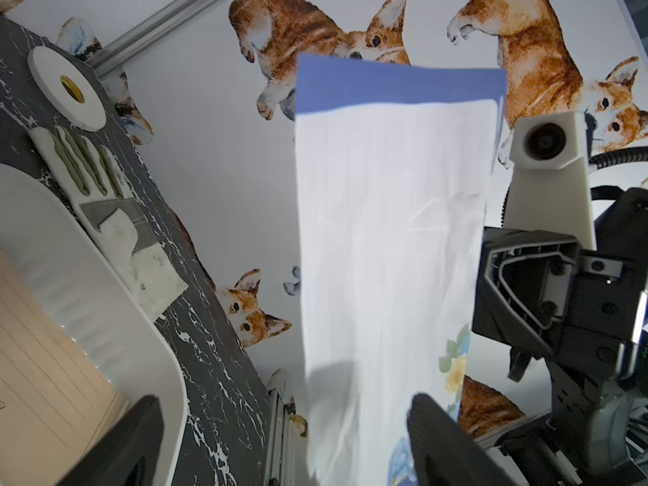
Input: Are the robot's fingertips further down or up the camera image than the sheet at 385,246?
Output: down
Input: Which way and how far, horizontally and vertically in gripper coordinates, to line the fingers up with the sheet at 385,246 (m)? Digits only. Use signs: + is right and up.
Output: 0.032, 0.035
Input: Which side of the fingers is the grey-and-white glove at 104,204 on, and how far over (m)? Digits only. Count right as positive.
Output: -0.241
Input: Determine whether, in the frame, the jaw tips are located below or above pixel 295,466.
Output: above
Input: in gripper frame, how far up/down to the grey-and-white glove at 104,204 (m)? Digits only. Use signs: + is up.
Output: -0.081
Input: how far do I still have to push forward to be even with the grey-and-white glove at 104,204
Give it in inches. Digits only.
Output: 13.2
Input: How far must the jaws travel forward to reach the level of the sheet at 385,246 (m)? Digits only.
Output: 0.030
